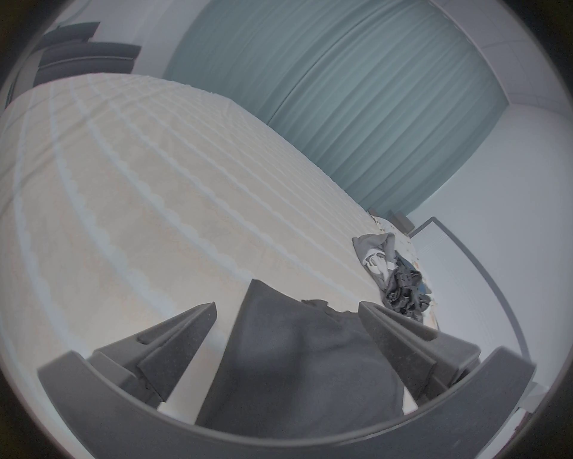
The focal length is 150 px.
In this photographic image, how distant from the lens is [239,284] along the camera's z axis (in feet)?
0.517

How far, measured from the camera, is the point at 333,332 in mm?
166

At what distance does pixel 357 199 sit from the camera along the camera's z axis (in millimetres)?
1461

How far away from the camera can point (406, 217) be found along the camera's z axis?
53.14 inches

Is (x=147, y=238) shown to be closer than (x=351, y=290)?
Yes

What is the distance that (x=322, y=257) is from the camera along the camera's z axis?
30.0 centimetres

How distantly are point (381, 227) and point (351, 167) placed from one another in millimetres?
630

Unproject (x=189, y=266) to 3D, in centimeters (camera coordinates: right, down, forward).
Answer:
(-9.4, 3.6, 13.5)

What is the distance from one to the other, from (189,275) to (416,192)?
73.64 inches

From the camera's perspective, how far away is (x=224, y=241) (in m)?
0.182

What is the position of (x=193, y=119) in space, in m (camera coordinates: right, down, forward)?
(-0.259, -0.309, 0.338)

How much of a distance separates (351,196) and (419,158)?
0.780 metres

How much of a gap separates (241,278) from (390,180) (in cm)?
162.7

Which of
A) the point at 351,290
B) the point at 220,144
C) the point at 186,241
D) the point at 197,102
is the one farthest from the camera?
the point at 197,102

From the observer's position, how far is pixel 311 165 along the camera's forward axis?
0.950 meters

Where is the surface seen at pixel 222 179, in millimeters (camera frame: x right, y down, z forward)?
(-112, -88, 255)

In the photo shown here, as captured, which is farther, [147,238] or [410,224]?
[410,224]

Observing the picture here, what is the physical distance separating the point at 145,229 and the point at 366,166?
1.566 m

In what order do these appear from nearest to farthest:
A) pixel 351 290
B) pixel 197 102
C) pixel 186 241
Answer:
pixel 186 241 → pixel 351 290 → pixel 197 102

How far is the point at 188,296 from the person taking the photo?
117 millimetres

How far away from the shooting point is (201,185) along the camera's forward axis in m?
0.214

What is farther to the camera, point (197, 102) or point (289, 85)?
point (289, 85)

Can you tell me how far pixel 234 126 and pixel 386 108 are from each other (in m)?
1.320
